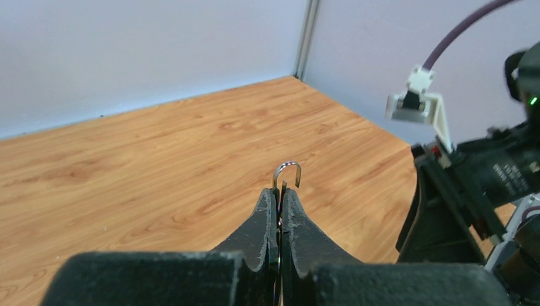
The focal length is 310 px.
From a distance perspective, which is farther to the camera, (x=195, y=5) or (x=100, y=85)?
(x=195, y=5)

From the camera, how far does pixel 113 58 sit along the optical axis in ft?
2.11

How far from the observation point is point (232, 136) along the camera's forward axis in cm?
68.3

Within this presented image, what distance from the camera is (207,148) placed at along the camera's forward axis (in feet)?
2.08

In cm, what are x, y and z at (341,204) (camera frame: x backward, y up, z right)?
(-56.0, -9.5, 13.3)

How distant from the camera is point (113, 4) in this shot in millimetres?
592

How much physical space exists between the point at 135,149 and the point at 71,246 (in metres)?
0.23

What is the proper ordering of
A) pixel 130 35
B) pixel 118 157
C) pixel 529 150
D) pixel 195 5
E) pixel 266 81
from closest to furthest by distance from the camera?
pixel 529 150, pixel 118 157, pixel 130 35, pixel 195 5, pixel 266 81

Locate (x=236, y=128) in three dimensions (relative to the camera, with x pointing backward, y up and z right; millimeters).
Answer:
(-714, 57, -77)

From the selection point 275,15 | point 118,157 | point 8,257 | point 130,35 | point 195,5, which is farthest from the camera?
point 275,15

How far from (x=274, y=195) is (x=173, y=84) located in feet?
2.30

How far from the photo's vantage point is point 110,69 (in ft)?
2.13

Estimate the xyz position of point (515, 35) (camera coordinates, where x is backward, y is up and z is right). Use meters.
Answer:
(-0.595, 0.238, 0.495)

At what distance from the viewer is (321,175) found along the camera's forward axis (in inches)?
24.37

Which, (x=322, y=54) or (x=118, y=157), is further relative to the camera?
(x=322, y=54)

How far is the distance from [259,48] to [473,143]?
0.72 metres

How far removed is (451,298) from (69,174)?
610mm

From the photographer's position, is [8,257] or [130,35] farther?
[130,35]

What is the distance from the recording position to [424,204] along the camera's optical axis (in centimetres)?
25.5

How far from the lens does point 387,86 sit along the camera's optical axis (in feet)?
2.75

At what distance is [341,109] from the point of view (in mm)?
868

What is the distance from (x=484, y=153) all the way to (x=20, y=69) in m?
0.70

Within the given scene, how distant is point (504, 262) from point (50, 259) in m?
0.65
